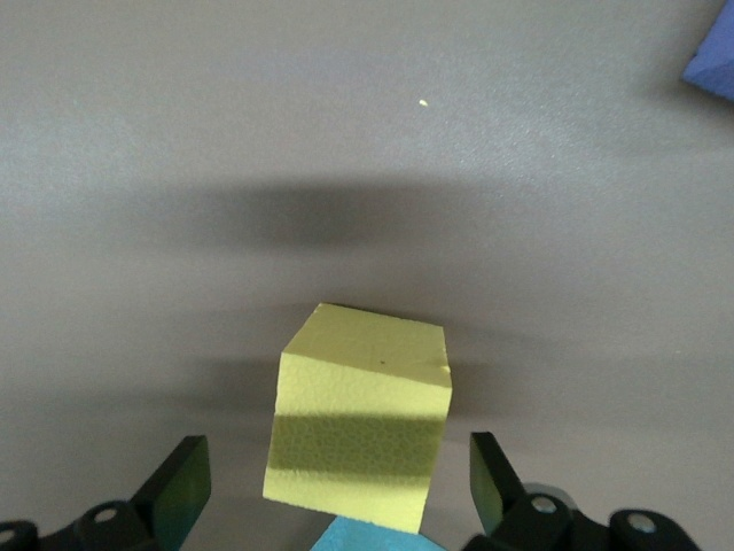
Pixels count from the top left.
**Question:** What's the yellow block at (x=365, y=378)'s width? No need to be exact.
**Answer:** 6 cm

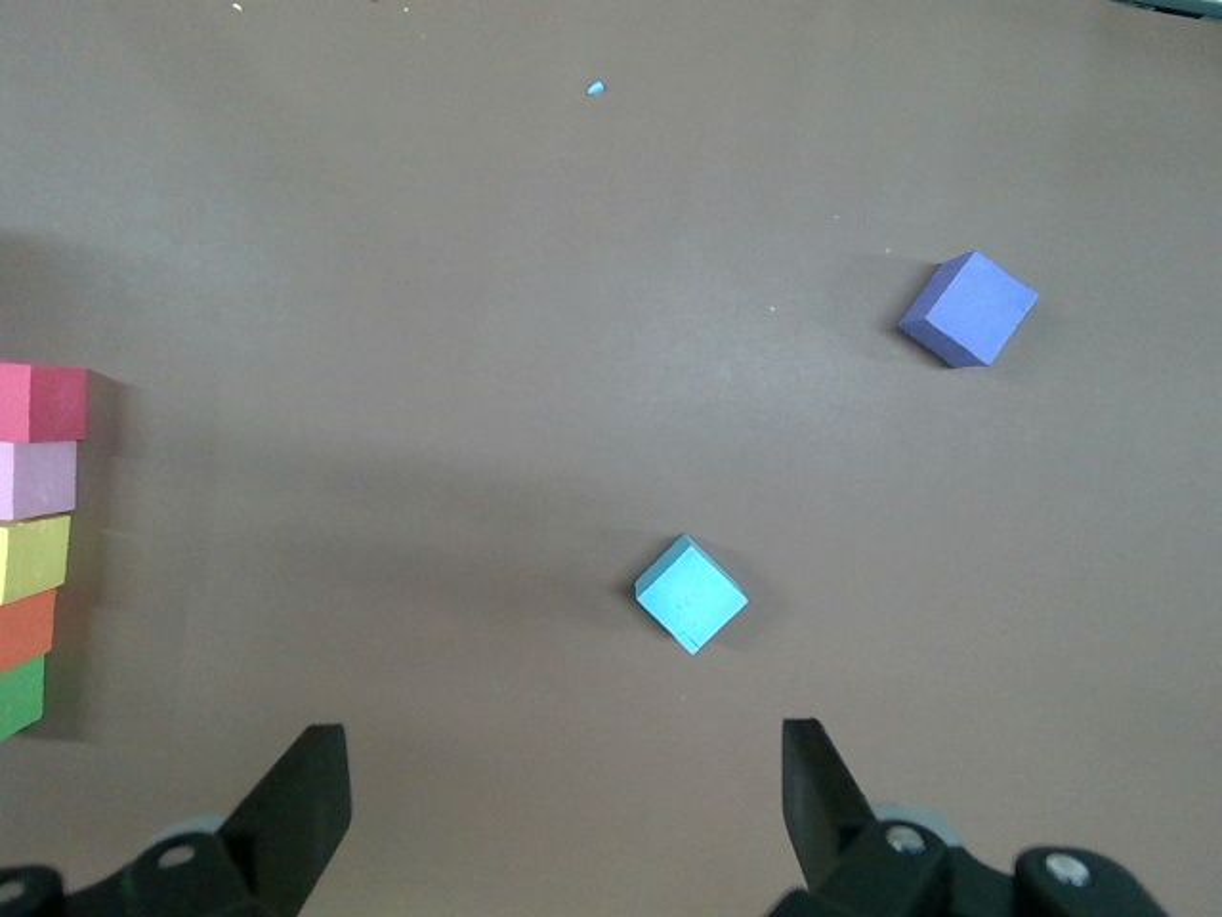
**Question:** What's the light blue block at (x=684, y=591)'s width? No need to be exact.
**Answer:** 7 cm

